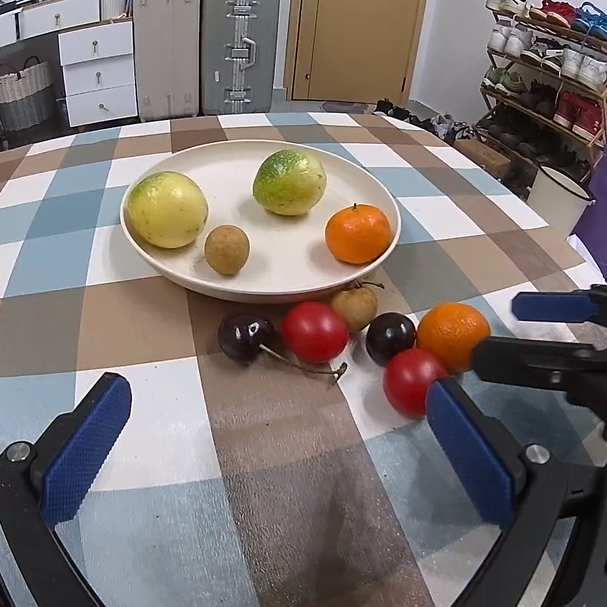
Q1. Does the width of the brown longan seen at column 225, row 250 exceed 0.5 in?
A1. yes

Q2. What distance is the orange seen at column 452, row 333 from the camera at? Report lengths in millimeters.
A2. 153 mm

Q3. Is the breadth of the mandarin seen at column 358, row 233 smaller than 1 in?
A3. no

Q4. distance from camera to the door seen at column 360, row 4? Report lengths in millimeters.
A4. 1709 mm

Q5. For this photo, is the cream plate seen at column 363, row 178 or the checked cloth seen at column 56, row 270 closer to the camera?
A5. the checked cloth

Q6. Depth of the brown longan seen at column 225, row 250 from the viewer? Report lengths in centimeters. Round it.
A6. 20 cm

